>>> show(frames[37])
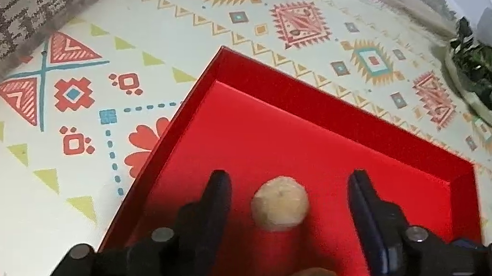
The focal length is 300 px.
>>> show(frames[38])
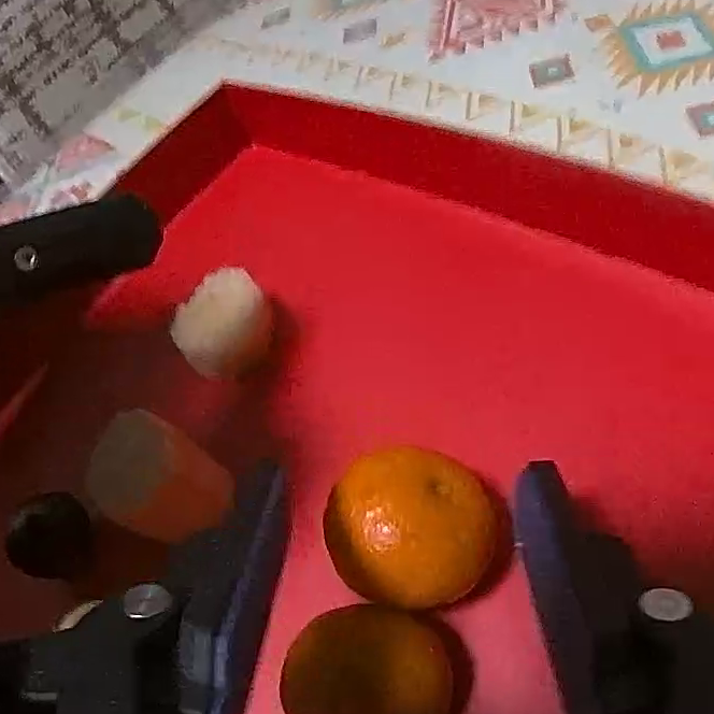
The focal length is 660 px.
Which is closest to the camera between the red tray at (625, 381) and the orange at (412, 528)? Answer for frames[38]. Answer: orange
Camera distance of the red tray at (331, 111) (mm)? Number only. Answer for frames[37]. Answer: 212
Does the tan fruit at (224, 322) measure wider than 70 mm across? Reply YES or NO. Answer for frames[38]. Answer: NO
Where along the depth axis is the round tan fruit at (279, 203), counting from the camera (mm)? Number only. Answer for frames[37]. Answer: 155
